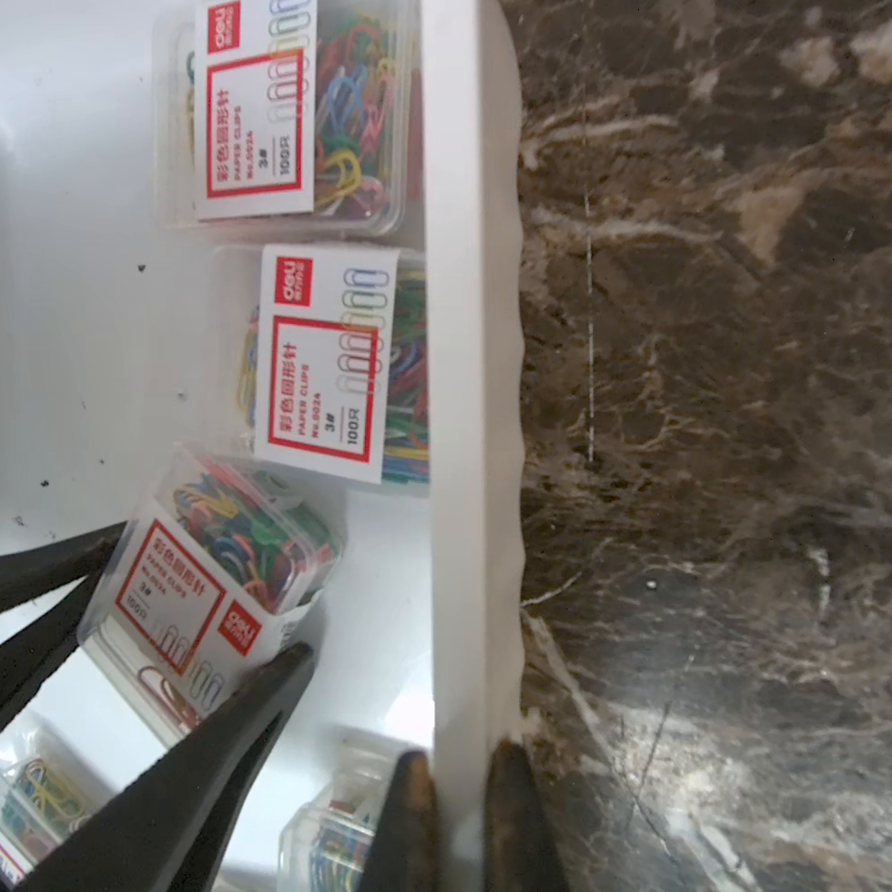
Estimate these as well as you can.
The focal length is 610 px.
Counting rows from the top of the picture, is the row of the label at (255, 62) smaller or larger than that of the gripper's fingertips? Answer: Smaller
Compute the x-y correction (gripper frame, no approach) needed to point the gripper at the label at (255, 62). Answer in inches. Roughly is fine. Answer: Left by 2 inches and up by 4 inches
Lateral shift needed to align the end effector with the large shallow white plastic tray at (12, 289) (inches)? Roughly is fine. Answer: Left by 6 inches
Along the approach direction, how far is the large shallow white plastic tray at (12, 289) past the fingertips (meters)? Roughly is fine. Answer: 0.15 meters
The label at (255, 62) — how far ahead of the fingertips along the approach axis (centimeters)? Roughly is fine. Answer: 10 centimeters
